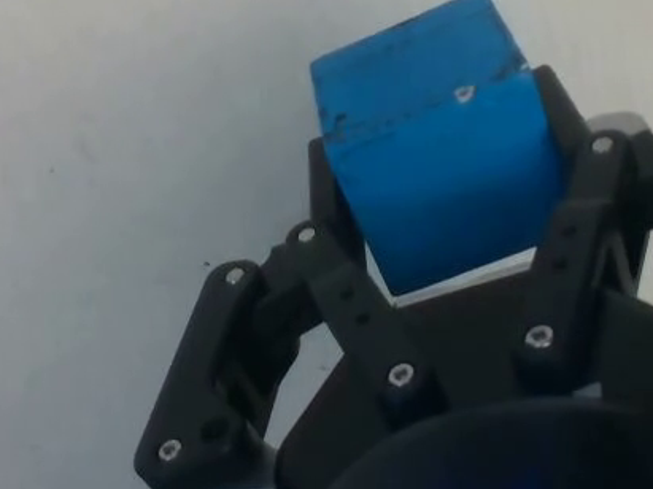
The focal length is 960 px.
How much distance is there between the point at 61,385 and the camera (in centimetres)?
46.5

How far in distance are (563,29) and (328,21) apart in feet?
0.314

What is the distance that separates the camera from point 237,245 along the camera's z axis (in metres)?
0.434

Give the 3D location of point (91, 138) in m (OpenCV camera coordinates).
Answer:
(-0.097, -0.043, 0.400)

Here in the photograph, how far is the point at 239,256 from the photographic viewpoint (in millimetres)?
437

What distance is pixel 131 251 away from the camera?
16.93 inches

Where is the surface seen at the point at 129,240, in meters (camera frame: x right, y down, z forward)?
(-0.087, -0.002, 0.427)

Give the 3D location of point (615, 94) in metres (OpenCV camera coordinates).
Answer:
(0.123, -0.064, 0.414)

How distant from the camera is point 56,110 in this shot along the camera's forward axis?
393 mm

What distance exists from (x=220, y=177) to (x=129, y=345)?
0.326 feet

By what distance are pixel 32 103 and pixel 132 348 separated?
0.128 m

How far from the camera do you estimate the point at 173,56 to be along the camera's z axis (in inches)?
15.20

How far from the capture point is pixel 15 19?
37.2cm

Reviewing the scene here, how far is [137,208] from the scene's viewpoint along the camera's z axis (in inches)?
16.51

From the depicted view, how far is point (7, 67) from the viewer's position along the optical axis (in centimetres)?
38.2

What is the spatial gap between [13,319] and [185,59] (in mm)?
150

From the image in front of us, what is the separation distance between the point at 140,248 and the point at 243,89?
88 millimetres

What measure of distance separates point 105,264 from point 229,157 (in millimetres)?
77
